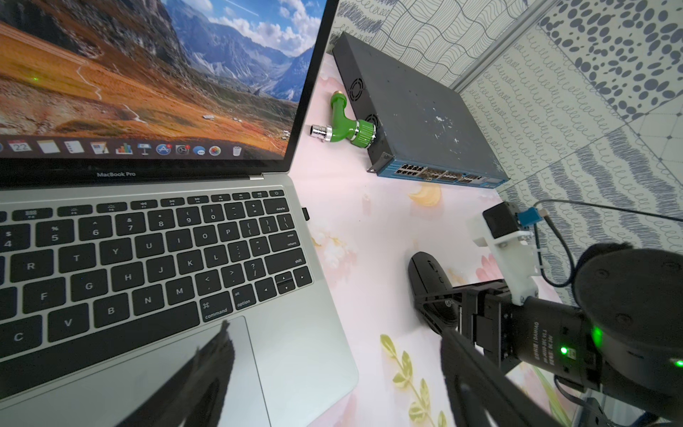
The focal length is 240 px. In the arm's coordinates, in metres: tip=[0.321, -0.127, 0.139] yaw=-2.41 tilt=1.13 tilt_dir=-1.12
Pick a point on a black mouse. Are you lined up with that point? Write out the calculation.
Black mouse: at (432, 285)
Where the gripper would land if lowered straight down: (255, 360)
Offset right in the picture ≈ 0.206 m
Offset up in the picture ≈ 0.081 m
Picture right, in the arm's axes = (cos(yaw), sin(yaw)) = (cos(-2.41), sin(-2.41)) = (-0.744, -0.668)
Picture up, in the arm's axes = (-sin(yaw), cos(yaw)) = (0.668, -0.744)
Move = offset right × picture right + offset up × picture up = 0.206 × (-0.744, -0.668) + 0.081 × (0.668, -0.744) = (-0.099, -0.198) m
Goal = tip + move = (0.321, -0.127) + (-0.099, -0.198) = (0.222, -0.325) m
Distance to move = √((-0.099)² + (-0.198)²) = 0.221 m
Lined up (within 0.02 m)? 0.221 ≥ 0.02, so no
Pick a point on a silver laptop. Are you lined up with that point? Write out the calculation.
Silver laptop: at (295, 351)
Where the gripper would land if lowered straight down: (255, 360)
Offset right in the picture ≈ 0.034 m
Offset up in the picture ≈ 0.007 m
Picture right, in the arm's axes = (cos(yaw), sin(yaw)) = (cos(-2.41), sin(-2.41)) = (-0.744, -0.668)
Picture up, in the arm's axes = (-sin(yaw), cos(yaw)) = (0.668, -0.744)
Move = offset right × picture right + offset up × picture up = 0.034 × (-0.744, -0.668) + 0.007 × (0.668, -0.744) = (-0.021, -0.028) m
Goal = tip + move = (0.321, -0.127) + (-0.021, -0.028) = (0.300, -0.155) m
Distance to move = √((-0.021)² + (-0.028)²) = 0.035 m
Lined up (within 0.02 m)? 0.035 ≥ 0.02, so no
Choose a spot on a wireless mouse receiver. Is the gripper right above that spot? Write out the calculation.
Wireless mouse receiver: at (305, 213)
Where the gripper would land if lowered straight down: (255, 360)
Offset right in the picture ≈ 0.030 m
Offset up in the picture ≈ 0.135 m
Picture right, in the arm's axes = (cos(yaw), sin(yaw)) = (cos(-2.41), sin(-2.41)) = (-0.744, -0.668)
Picture up, in the arm's axes = (-sin(yaw), cos(yaw)) = (0.668, -0.744)
Move = offset right × picture right + offset up × picture up = 0.030 × (-0.744, -0.668) + 0.135 × (0.668, -0.744) = (0.068, -0.120) m
Goal = tip + move = (0.321, -0.127) + (0.068, -0.120) = (0.389, -0.247) m
Distance to move = √(0.068² + (-0.120)²) = 0.138 m
Lined up (within 0.02 m)? 0.138 ≥ 0.02, so no
